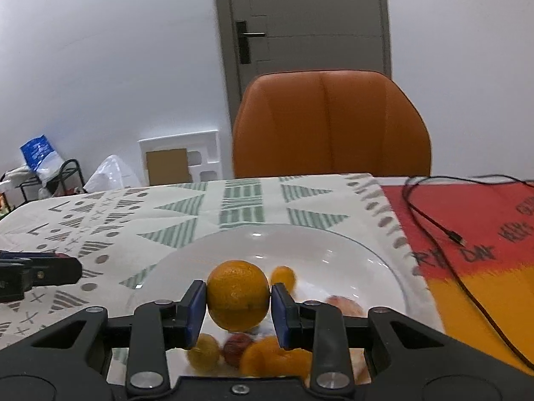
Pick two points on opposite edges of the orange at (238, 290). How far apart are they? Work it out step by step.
Physical size ≈ 3.4 cm
Edge pixels: (238, 260), (238, 332)
Size in the image = 332 - 260 = 72 px
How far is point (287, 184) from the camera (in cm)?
48.4
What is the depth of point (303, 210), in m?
0.403
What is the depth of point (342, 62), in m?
1.465
